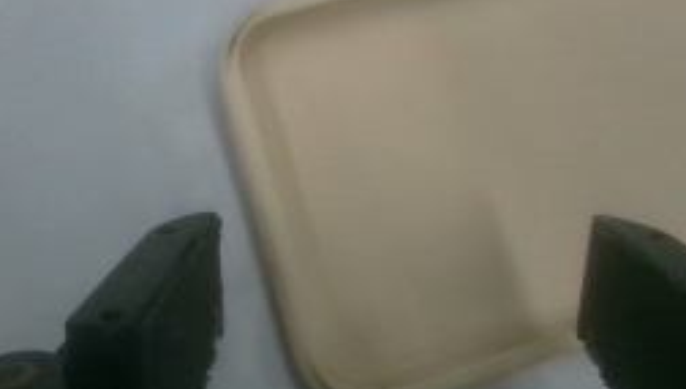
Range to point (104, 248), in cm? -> 11.7 centimeters
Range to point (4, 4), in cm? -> 11.8 centimeters
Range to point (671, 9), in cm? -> 13.2 centimeters
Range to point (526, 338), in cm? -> 12.3 centimeters
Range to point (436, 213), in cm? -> 12.3 centimeters
